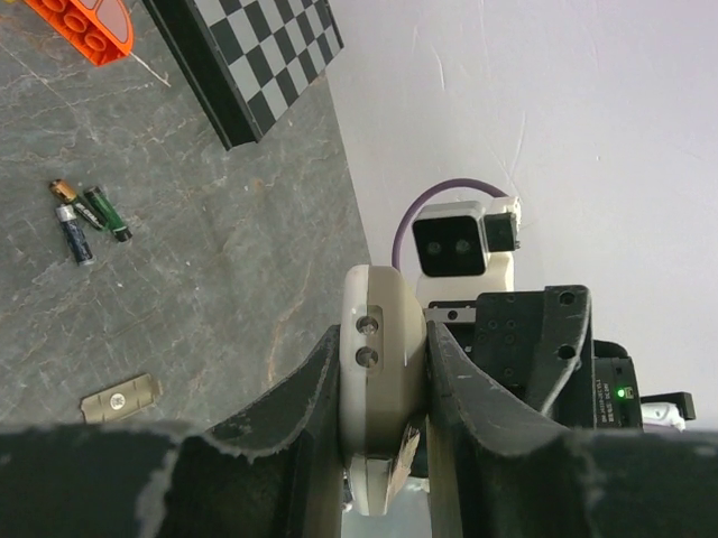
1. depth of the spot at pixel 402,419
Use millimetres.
109 mm
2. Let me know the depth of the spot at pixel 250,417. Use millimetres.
80 mm
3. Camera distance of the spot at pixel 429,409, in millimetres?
114 mm
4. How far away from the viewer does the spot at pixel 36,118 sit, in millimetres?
326 mm
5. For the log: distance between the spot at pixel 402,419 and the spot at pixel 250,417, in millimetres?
41 mm
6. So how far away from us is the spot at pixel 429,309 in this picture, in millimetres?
289 mm
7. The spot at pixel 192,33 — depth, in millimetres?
431 mm
